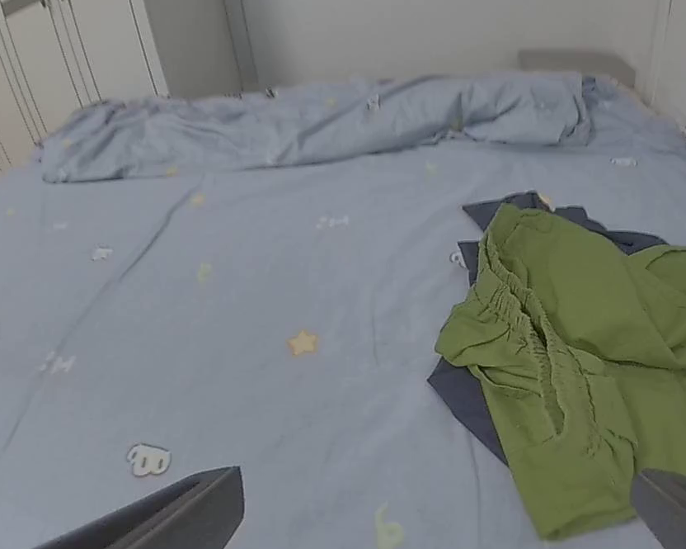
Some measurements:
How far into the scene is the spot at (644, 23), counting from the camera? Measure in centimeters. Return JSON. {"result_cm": 88.9}
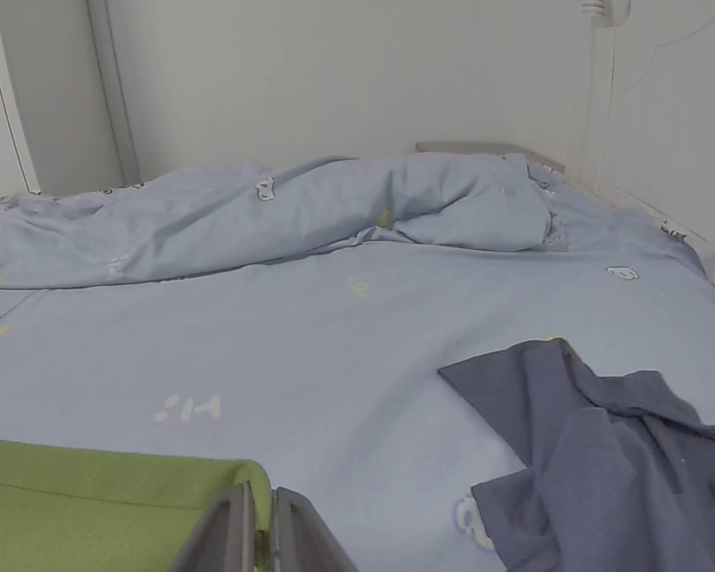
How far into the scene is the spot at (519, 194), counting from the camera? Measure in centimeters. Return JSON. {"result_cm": 53.8}
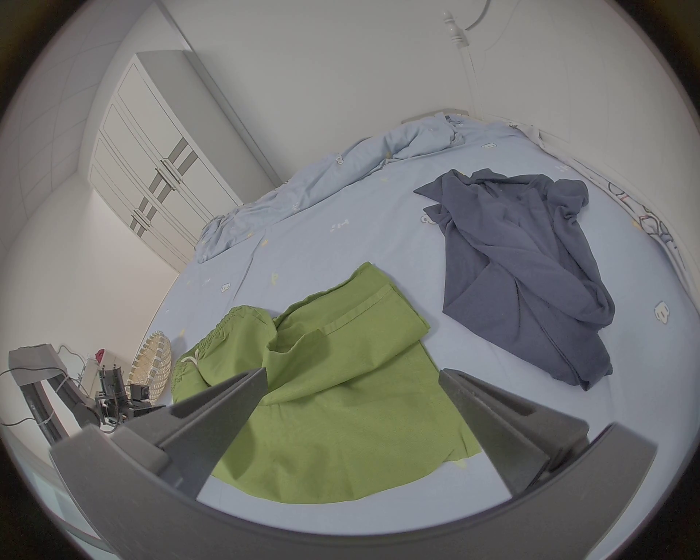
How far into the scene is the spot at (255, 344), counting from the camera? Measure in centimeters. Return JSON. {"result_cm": 26.6}
